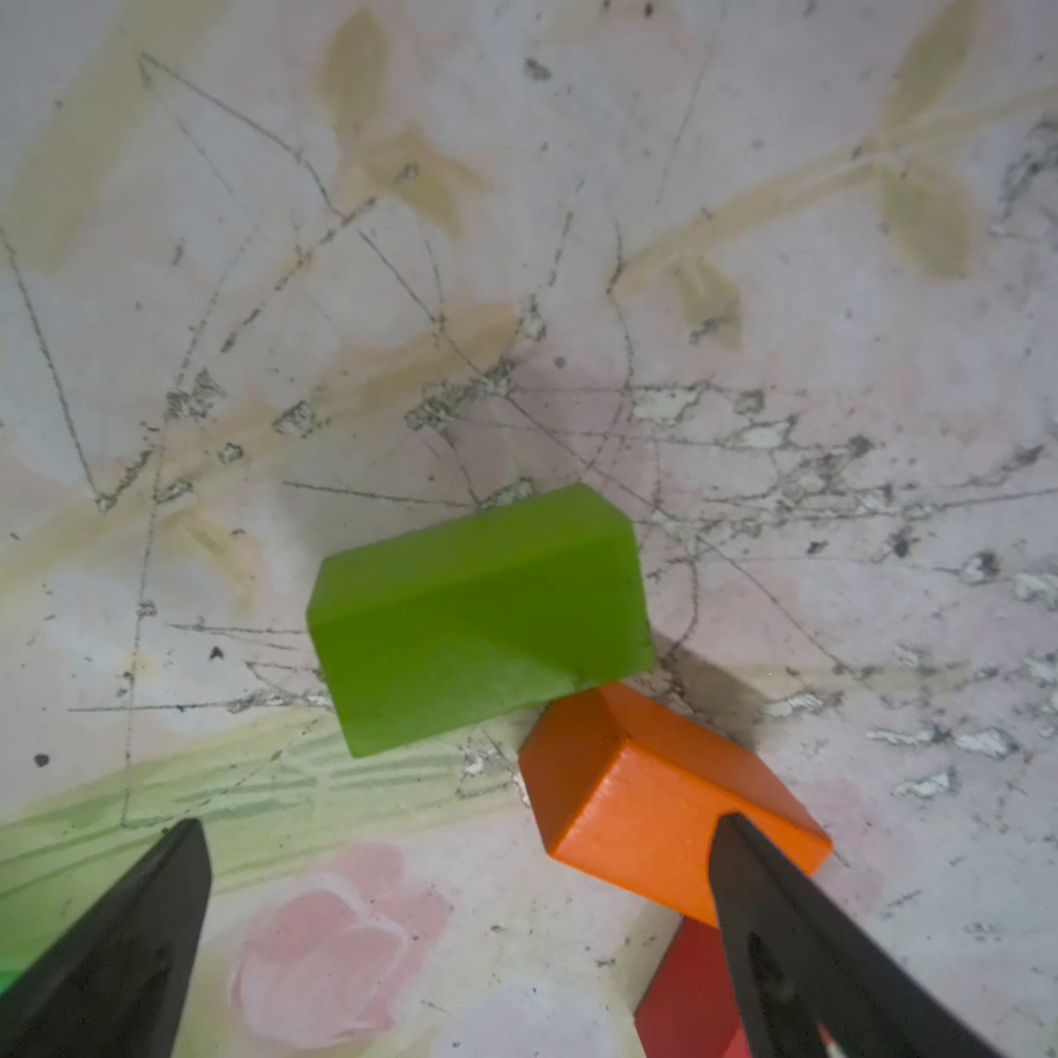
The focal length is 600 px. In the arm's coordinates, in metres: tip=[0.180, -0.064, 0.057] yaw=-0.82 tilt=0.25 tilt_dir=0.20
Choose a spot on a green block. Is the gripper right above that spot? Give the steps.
Green block: pixel (487, 614)
Where the gripper would land: (435, 688)
Error right in the image ≈ 0.008 m
Error up in the image ≈ 0.029 m
Image right, in the arm's axes = (cos(yaw), sin(yaw)) = (cos(-0.82), sin(-0.82)) = (0.682, -0.731)
Image up, in the arm's axes = (-sin(yaw), cos(yaw)) = (0.731, 0.682)
Move = error right * image right + error up * image up = 0.008 * (0.682, -0.731) + 0.029 * (0.731, 0.682) = (0.027, 0.014) m
Goal = tip + move = (0.180, -0.064) + (0.027, 0.014) = (0.207, -0.050) m
Length of the move = sqrt(0.027^2 + 0.014^2) = 0.030 m
Lined up (within 0.02 m)? 0.030 >= 0.02, so no
